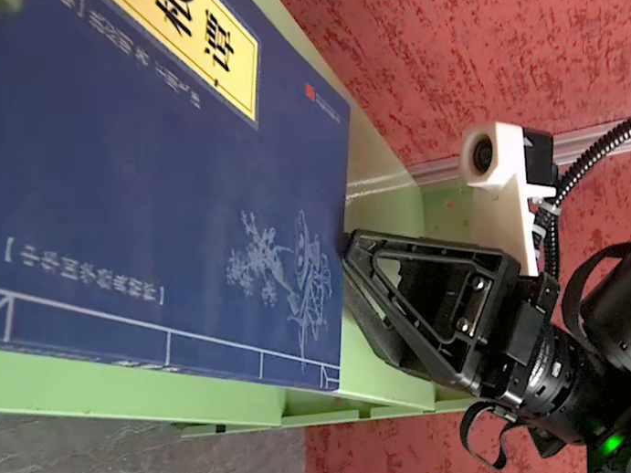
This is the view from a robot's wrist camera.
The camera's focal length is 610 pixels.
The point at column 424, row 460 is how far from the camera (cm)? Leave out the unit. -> 86.9
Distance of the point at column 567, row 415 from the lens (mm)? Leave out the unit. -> 336
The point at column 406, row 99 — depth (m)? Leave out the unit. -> 0.782
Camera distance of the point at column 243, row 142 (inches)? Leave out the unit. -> 8.9
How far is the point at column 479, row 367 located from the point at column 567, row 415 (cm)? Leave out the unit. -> 8.8
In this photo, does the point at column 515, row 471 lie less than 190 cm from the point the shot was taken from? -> yes
